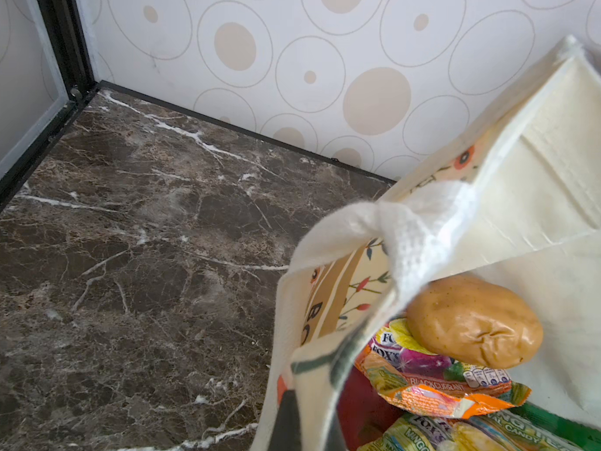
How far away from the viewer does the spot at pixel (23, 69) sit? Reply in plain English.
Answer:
37.5 centimetres or so.
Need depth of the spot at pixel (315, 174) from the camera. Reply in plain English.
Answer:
About 47.9 centimetres from the camera.
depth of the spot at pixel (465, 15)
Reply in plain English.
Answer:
38.1 centimetres, roughly.
